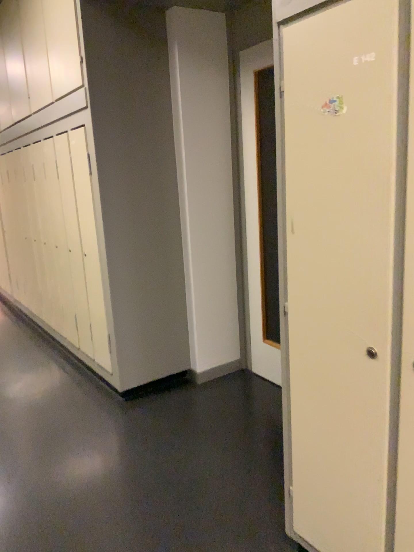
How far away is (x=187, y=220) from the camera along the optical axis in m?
3.04

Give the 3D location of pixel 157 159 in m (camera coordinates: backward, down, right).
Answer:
(-2.94, -0.70, -0.31)

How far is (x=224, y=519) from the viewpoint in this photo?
1939 millimetres

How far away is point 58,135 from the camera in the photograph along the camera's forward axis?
3.24 meters

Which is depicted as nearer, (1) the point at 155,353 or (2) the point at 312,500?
(2) the point at 312,500

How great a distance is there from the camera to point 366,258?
4.05 ft

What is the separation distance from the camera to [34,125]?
3.57 metres

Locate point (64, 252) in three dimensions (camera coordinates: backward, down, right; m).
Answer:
(-3.52, -0.13, -1.08)

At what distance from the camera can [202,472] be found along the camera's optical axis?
2252 mm

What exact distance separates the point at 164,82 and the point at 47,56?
2.92 feet

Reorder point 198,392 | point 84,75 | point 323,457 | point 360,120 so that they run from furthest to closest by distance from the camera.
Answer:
point 198,392 → point 84,75 → point 323,457 → point 360,120

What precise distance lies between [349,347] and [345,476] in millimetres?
424

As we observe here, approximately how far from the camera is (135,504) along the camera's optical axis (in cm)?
206

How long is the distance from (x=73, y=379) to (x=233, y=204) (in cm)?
173

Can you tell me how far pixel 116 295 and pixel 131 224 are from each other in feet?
1.49

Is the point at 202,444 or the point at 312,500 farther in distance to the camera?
the point at 202,444

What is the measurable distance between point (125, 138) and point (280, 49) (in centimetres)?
157

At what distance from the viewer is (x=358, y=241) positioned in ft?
4.10

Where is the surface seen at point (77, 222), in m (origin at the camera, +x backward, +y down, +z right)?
(-3.16, -0.33, -0.88)

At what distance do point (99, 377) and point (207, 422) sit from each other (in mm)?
1051

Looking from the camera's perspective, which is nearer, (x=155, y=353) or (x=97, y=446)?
(x=97, y=446)

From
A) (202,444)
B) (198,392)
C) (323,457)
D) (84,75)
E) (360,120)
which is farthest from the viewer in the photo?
(198,392)

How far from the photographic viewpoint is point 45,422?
280 centimetres
